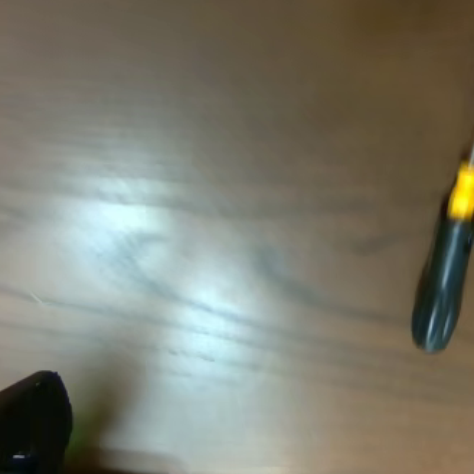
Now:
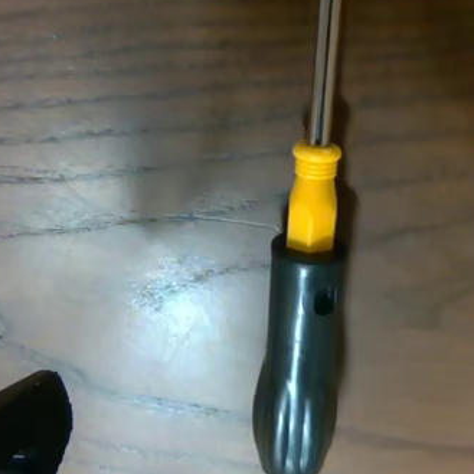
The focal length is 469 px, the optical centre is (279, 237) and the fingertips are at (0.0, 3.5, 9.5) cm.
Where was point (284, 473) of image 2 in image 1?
[431, 343]
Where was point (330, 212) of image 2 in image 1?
[473, 201]
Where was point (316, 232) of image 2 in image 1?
[466, 209]
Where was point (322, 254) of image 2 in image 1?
[466, 221]
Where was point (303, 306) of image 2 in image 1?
[455, 247]
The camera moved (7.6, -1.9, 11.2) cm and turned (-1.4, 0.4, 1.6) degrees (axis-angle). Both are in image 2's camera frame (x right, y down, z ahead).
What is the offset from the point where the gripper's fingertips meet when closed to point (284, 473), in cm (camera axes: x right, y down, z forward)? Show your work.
Same point in image 1: (431, 343)
Lens distortion: small
Corrected for the turn = (431, 343) rotated by (1.4, -0.4, -1.6) degrees = (429, 327)
Shift in y = 327 - 473 = -146 px
Pixels from centre = 327 - 237 = 90 px
Depth = (focal length × move down - pixels from centre × move ahead) / shift = (469 × (-1.9) - 90 × 11.2) / (-146) = (-891.1 - 1008) / (-146) = -1899.1 / (-146) = 13.0 cm
Right of the camera = (x - centre x) × depth / focal length = (284 - 279) × 13.0 / 469 = 0.1 cm
Down from the camera = (y - centre y) × depth / focal length = (473 - 237) × 13.0 / 469 = 6.5 cm
Offset = (right, down, depth) - fingertips = (0.1, 6.5, 13.0) - (0.0, 3.5, 9.5) = (0.1, 3.0, 3.5) cm
Is that point where the fingertips would close? no
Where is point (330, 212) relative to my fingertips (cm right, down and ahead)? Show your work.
Same point in image 1: (473, 201)
Lens distortion: small
Corrected for the turn = (473, 201) rotated by (1.4, -0.4, -1.6) degrees = (468, 184)
Shift in x = 468 - 330 = 138 px
Pixels from centre = 468 - 279 = 189 px
Depth = (focal length × move right - pixels from centre × move ahead) / shift = (469 × 7.6 - 189 × 11.2) / 138 = (3564.4 - 2116.8) / 138 = 1447.6 / 138 = 10.5 cm
Right of the camera = (x - centre x) × depth / focal length = (330 - 279) × 10.5 / 469 = 1.1 cm
Down from the camera = (y - centre y) × depth / focal length = (212 - 237) × 10.5 / 469 = -0.6 cm
Offset = (right, down, depth) - fingertips = (1.1, -0.6, 10.5) - (0.0, 3.5, 9.5) = (1.1, -4.1, 1.0) cm
Is that point where the fingertips would close? no
